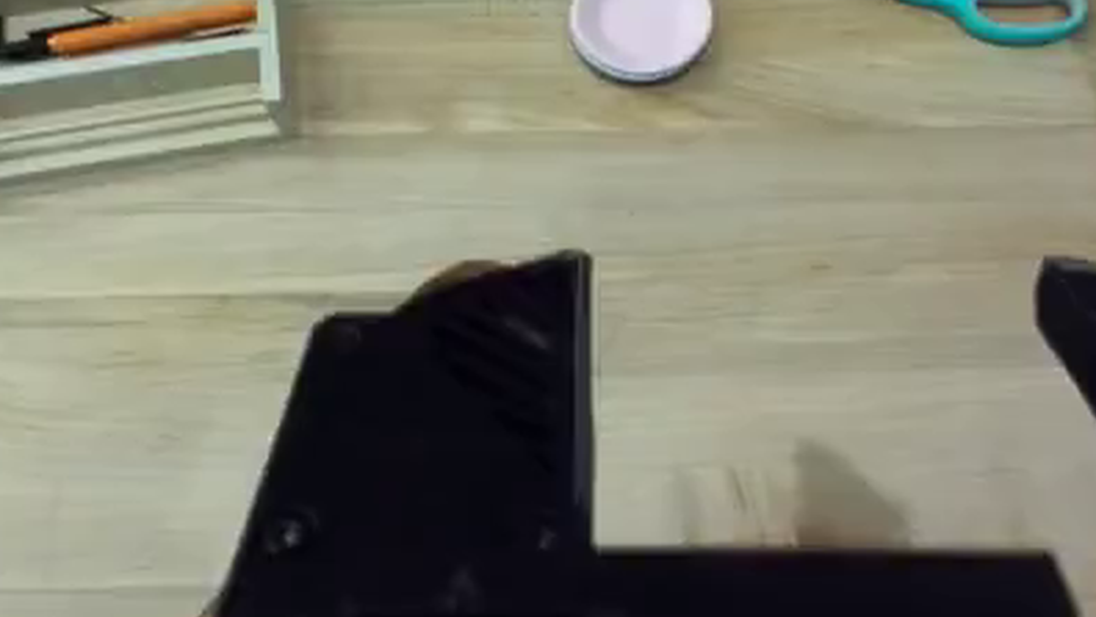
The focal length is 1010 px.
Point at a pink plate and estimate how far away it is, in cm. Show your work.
Position in the image: (640, 6)
Edge pixels: (571, 19), (712, 19)
Span in the image = 712 − 571 = 141 px
Actual span ≈ 8.0 cm
Depth = focal length × actual span / span in the image = 1010 × 8.0 / 141 = 57.3 cm
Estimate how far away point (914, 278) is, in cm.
52.4
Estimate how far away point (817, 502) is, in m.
0.474
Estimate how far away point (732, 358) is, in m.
0.504
